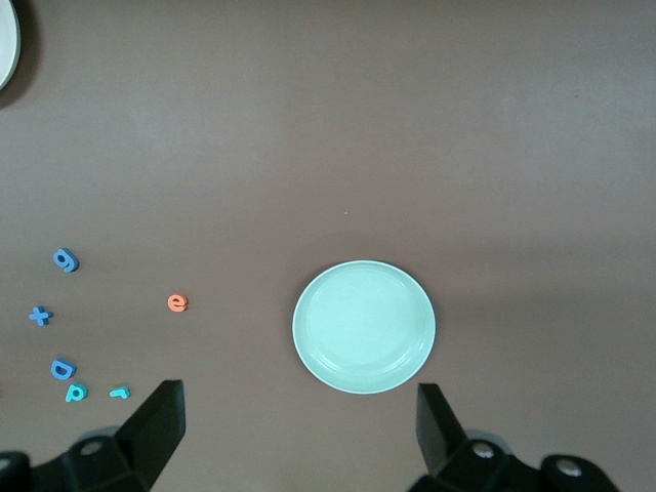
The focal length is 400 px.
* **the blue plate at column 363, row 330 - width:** 0.197 meters
